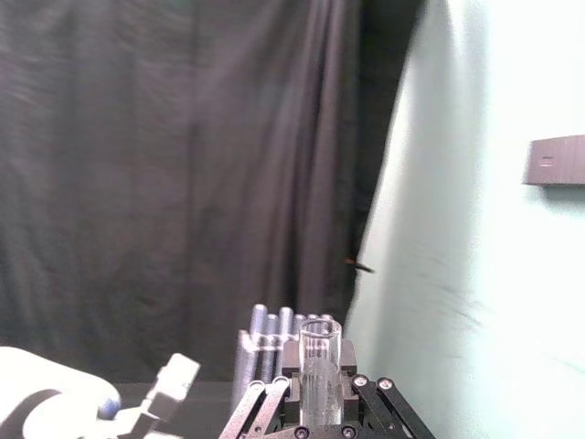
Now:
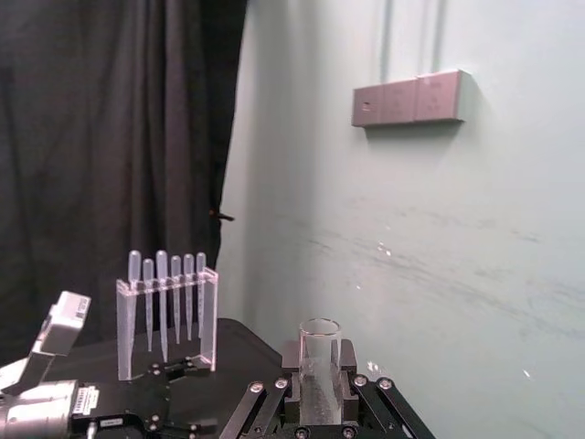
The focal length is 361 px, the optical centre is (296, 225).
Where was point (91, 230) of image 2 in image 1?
[238, 265]
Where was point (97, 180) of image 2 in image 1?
[248, 220]
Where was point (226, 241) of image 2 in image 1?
[361, 294]
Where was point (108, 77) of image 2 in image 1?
[270, 128]
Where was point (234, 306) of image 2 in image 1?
[362, 363]
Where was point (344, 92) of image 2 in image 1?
[515, 143]
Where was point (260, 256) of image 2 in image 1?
[396, 315]
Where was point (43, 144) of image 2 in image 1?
[211, 185]
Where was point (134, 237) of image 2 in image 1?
[272, 278]
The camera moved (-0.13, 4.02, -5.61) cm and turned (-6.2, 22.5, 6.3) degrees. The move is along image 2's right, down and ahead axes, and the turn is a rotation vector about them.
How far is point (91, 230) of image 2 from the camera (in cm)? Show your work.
In image 1: (238, 265)
Lens distortion: small
Corrected for the turn = (238, 265) rotated by (6.2, -22.5, -6.3) degrees = (79, 244)
Parallax in y = 244 - 230 = 14 px
Pixels from centre = 244 - 225 = 19 px
Depth = (focal length · move down - pixels from centre · move ahead) / parallax = (361 · 4.02 - 19 · (-5.61)) / 14 = (1451.22 - (-106.59)) / 14 = 1557.81 / 14 = 111.3 cm
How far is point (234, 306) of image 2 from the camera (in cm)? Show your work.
In image 1: (362, 363)
Lens distortion: small
Corrected for the turn = (362, 363) rotated by (6.2, -22.5, -6.3) degrees = (231, 319)
Parallax in y = 319 - 306 = 13 px
Pixels from centre = 319 - 225 = 94 px
Depth = (focal length · move down - pixels from centre · move ahead) / parallax = (361 · 4.02 - 94 · (-5.61)) / 13 = (1451.22 - (-527.34)) / 13 = 1978.56 / 13 = 152.2 cm
